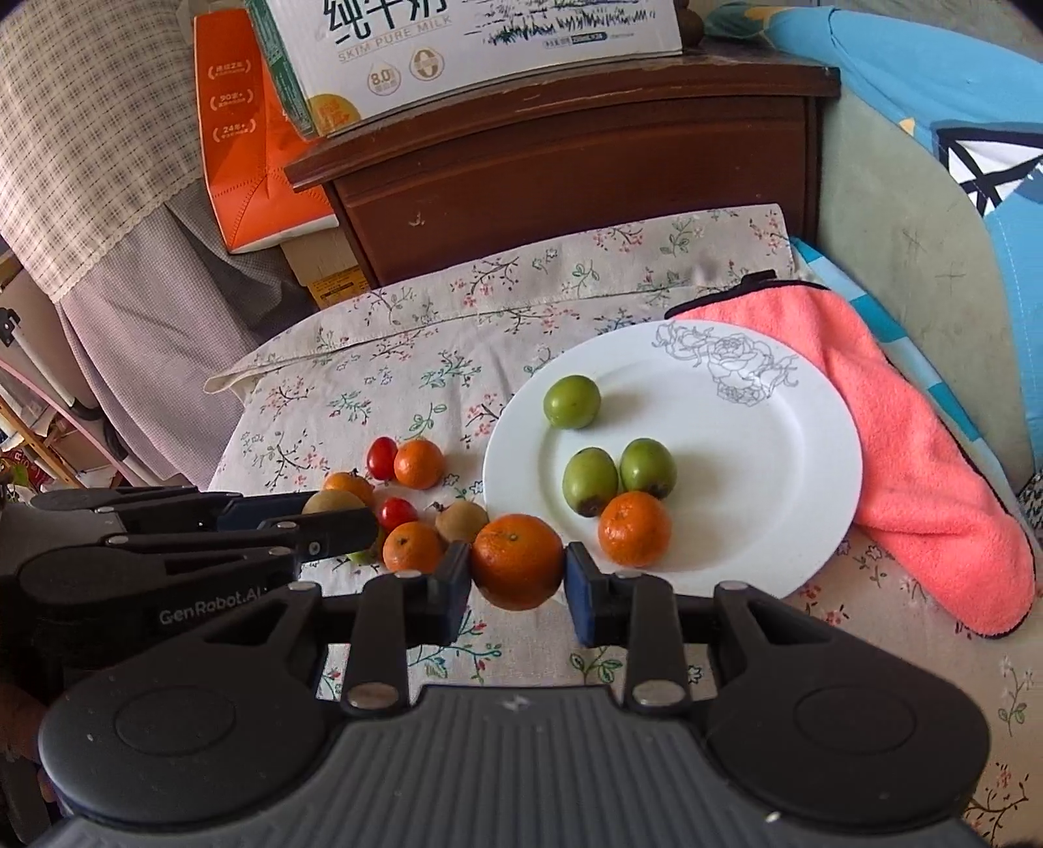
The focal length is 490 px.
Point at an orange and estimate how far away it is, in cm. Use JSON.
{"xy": [517, 560], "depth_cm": 13.0}
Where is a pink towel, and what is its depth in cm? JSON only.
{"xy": [913, 457], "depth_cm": 18.9}
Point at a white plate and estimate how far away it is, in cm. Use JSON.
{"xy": [750, 469], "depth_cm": 22.7}
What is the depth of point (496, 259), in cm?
39.4
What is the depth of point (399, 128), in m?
0.318
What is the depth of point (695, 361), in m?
0.285
